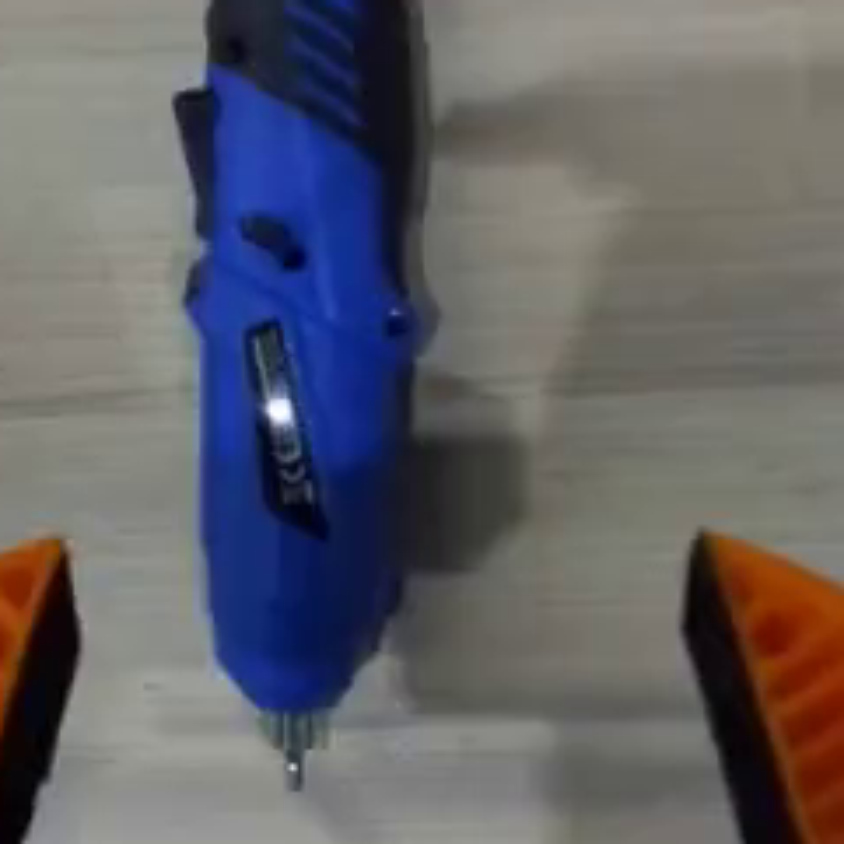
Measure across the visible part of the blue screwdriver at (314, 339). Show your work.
Actual span: about 5.2 cm
Opposite edges: (201, 345), (421, 335)
Span in the image = sqrt((421 - 201)^2 + (345 - 335)^2) = 220 px
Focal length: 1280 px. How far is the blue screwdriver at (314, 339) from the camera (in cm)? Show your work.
Depth = focal length * actual span / span in the image = 1280 * 5.2 / 220 = 30.3 cm
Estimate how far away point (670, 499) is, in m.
0.333
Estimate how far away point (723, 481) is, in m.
0.331
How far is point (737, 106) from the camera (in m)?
0.314
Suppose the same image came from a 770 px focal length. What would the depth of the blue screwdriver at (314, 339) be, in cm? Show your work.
Depth = focal length * actual span / span in the image = 770 * 5.2 / 220 = 18.2 cm
